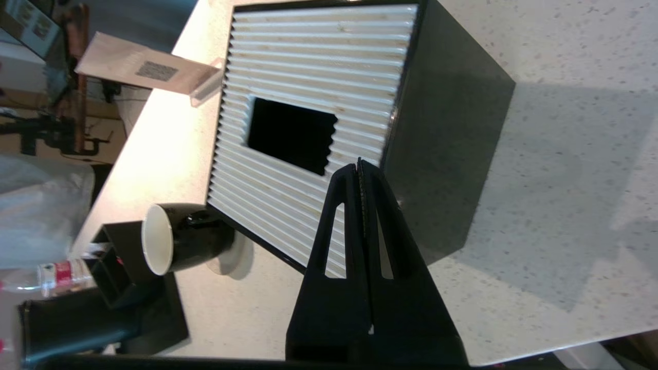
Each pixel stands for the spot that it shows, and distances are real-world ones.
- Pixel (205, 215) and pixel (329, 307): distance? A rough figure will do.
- ~37 centimeters
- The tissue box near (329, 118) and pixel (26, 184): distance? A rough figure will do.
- ~115 centimeters
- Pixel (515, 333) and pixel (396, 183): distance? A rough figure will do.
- ~18 centimeters
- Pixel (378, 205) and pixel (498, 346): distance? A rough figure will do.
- ~22 centimeters
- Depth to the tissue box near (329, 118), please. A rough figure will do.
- ~16 centimeters
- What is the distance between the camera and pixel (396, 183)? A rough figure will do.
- ~15 centimeters
